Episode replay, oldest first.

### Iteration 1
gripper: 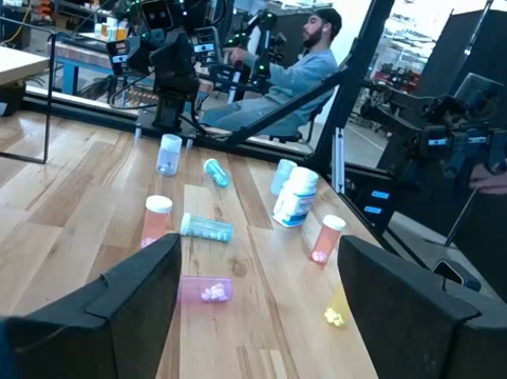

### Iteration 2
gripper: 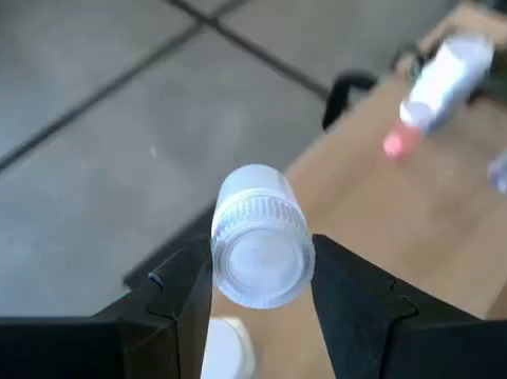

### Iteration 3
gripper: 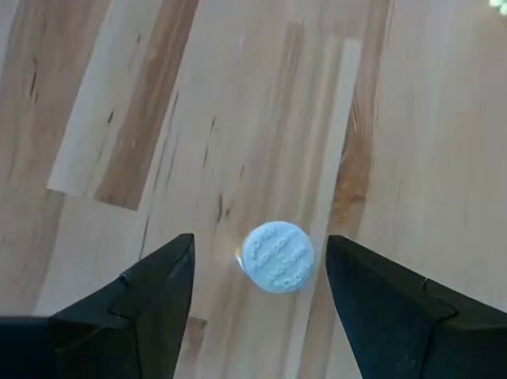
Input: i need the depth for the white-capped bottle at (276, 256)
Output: about 8.6 cm
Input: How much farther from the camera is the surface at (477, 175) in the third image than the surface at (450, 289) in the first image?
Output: 10.4 cm
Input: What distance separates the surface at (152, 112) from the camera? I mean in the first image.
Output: about 77.1 cm
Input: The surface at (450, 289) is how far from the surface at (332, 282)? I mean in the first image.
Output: about 36.4 cm
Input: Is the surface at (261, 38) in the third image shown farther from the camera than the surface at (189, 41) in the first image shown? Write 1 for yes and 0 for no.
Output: 0
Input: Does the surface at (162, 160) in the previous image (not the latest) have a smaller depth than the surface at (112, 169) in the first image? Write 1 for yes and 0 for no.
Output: 0
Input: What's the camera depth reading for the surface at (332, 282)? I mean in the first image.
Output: about 42.0 cm
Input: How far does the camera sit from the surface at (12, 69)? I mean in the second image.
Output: about 181.6 cm
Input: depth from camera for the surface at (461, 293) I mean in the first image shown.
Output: about 7.1 cm
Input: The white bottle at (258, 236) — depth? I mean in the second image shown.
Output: about 9.7 cm
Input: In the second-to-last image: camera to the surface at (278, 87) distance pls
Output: about 167.1 cm
